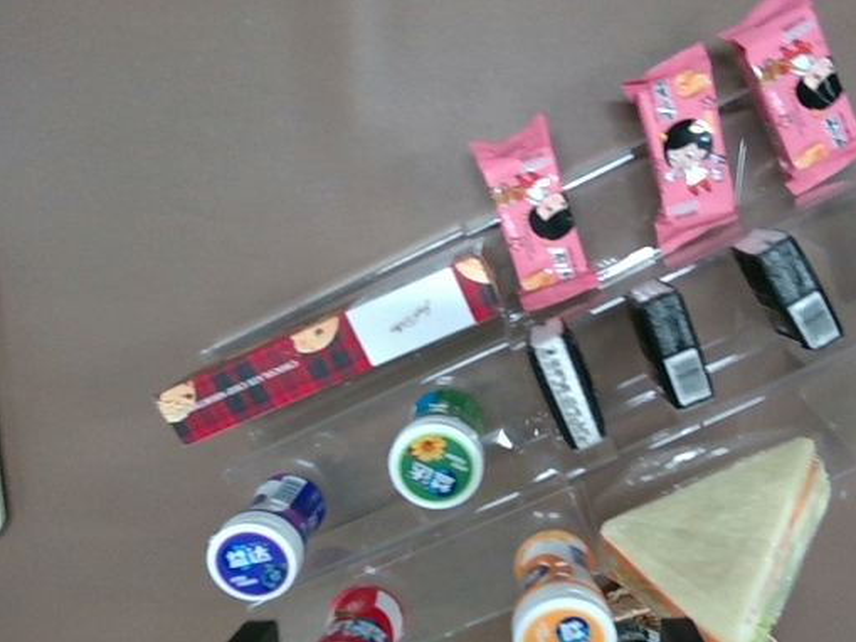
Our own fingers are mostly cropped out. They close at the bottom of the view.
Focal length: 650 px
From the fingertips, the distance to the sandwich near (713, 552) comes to 23.3 cm.
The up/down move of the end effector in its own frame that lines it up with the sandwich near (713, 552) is 5.4 cm down.
